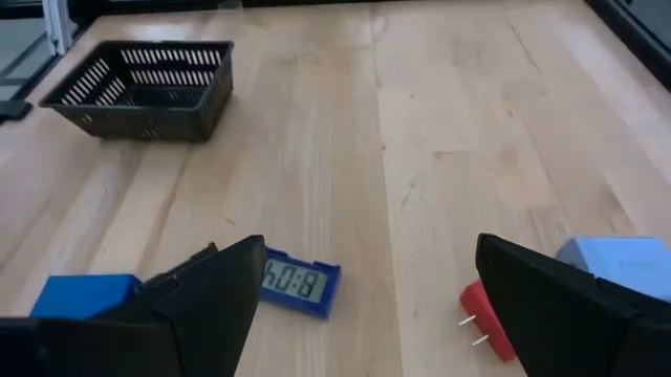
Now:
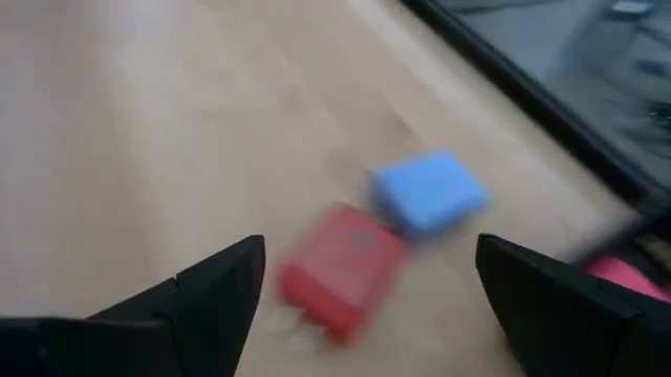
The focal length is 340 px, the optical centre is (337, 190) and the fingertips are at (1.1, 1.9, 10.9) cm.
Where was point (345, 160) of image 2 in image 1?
[544, 219]
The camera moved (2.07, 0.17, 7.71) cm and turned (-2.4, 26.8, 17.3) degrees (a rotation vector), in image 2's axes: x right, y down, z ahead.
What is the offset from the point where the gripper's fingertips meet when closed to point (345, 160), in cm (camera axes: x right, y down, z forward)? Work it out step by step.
Same point in image 1: (544, 219)
Lens distortion: small, but the point shifts too little to triangulate reliably
Depth: about 23.1 cm
Right of the camera = (x - centre x) * depth / focal length = (345 - 337) * 23.1 / 340 = 0.5 cm
Down from the camera = (y - centre y) * depth / focal length = (160 - 190) * 23.1 / 340 = -2.0 cm
Offset = (right, down, depth) - fingertips = (0.5, -2.0, 23.1) - (1.1, 1.9, 10.9) = (-0.6, -3.9, 12.2) cm
Between the fingers? no
